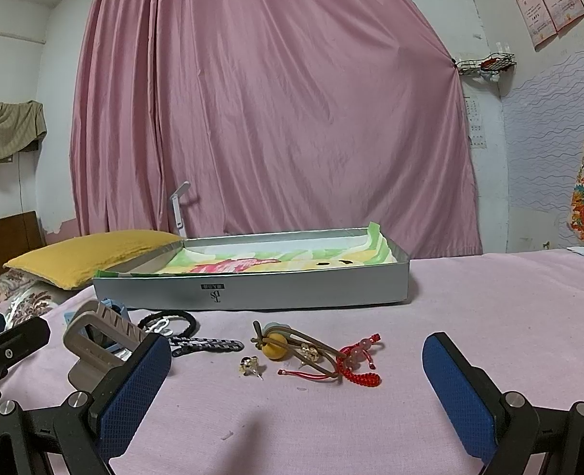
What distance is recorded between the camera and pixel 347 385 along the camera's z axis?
0.519 ft

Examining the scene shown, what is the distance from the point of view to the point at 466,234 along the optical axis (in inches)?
50.86

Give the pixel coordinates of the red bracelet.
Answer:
(358, 362)

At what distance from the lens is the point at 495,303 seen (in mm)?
225

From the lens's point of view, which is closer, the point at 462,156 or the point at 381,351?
the point at 381,351

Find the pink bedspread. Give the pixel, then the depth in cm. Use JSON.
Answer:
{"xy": [510, 311], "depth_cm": 20.3}

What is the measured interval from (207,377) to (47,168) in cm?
275.3

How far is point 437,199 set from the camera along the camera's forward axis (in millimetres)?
1283

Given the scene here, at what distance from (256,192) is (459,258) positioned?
1.237 meters

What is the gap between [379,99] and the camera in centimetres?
125.9

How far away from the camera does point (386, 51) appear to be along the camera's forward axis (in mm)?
1174

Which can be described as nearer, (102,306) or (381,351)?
(102,306)

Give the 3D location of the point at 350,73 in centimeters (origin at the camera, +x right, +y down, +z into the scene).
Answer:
(28.0, -80.0, 126.6)

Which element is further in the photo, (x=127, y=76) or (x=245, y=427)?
(x=127, y=76)

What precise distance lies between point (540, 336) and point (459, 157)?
1.327 metres

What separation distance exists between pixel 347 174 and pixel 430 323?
4.049ft

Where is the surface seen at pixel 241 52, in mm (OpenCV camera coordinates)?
(-276, -1012, 1373)

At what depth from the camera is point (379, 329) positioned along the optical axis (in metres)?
0.217

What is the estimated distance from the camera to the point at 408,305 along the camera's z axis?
0.252 m
